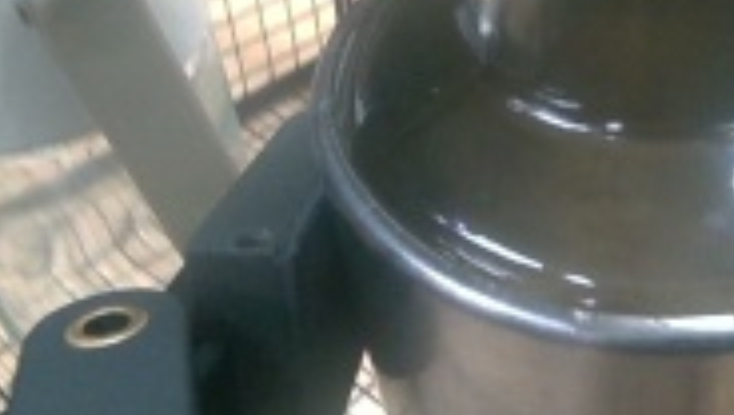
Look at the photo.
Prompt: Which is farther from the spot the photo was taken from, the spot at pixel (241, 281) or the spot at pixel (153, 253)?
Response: the spot at pixel (153, 253)

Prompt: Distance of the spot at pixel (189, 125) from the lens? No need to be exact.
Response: 0.15 m

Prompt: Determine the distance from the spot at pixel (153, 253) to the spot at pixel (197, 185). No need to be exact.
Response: 0.03 m

